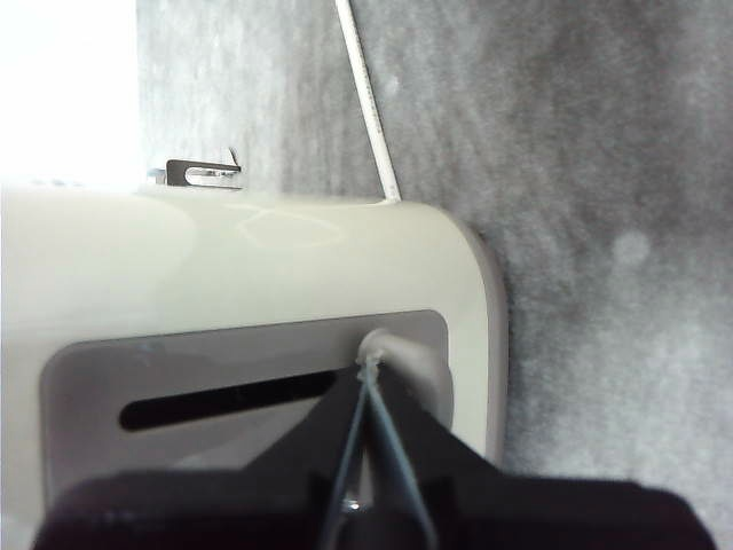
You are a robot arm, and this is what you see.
Q: So which is further, the button at pixel x=389, y=345 or the spot at pixel x=77, y=46?
A: spot at pixel x=77, y=46
Q: the spot at pixel x=133, y=131 further than 100 centimetres from cam
Yes or no?
A: No
Q: What distance separates the spot at pixel x=85, y=205 from the camera (cm)?
A: 12.9
Q: Please tell me the depth of the spot at pixel x=80, y=368 as seen from the camera. Give it in cm.
A: 10.8
Q: Compared with the spot at pixel x=336, y=471, is the spot at pixel x=239, y=83 closer to the camera? Yes or no?
A: No
Q: The spot at pixel x=632, y=408 — depth (cm)?
A: 16.4
